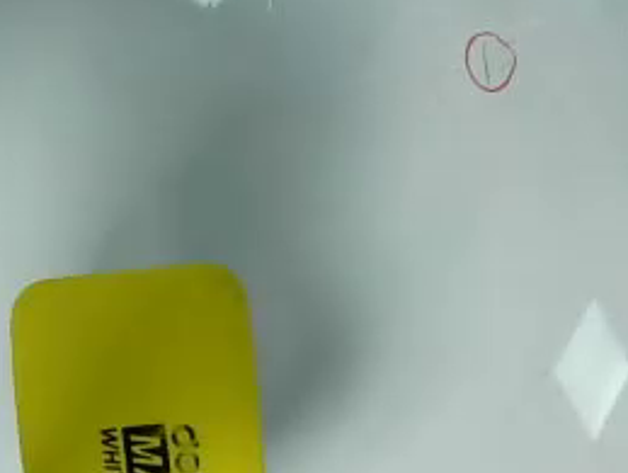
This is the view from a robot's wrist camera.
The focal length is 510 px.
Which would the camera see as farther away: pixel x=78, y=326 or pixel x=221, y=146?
pixel x=221, y=146
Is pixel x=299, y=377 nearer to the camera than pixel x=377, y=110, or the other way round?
pixel x=299, y=377
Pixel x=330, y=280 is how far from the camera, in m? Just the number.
0.181
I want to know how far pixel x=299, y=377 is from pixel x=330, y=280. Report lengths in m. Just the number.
0.036
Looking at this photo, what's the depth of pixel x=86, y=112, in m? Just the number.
0.170
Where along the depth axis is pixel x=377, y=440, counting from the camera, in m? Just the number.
0.174
